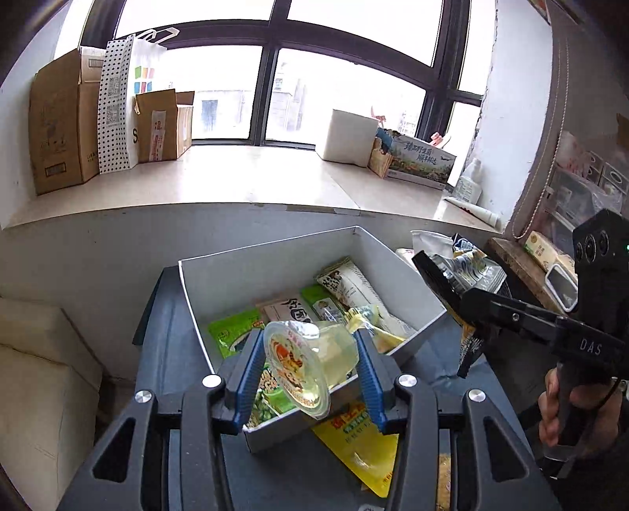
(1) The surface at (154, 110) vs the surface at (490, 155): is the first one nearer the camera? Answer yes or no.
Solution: yes
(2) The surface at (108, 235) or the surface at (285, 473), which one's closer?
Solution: the surface at (285, 473)
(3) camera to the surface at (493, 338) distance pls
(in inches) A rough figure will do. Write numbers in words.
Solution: five inches
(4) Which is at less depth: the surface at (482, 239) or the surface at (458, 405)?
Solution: the surface at (458, 405)
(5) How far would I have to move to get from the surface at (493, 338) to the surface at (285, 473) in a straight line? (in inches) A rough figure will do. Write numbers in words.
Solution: ten inches
